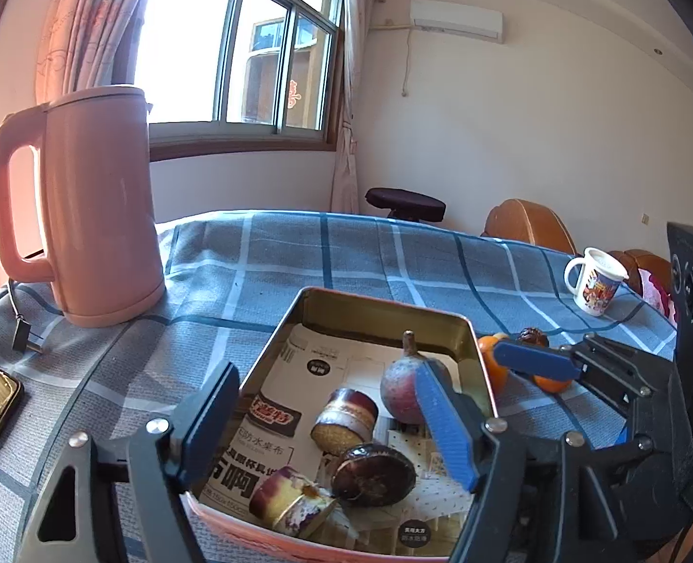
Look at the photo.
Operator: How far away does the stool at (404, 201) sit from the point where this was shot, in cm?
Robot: 199.0
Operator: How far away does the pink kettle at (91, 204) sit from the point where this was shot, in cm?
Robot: 18.6
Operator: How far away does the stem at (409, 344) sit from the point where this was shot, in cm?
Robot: 19.4
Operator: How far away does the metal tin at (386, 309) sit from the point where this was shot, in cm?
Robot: 25.4
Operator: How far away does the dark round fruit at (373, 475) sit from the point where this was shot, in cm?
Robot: 11.8
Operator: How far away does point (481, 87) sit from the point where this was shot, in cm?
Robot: 188.3
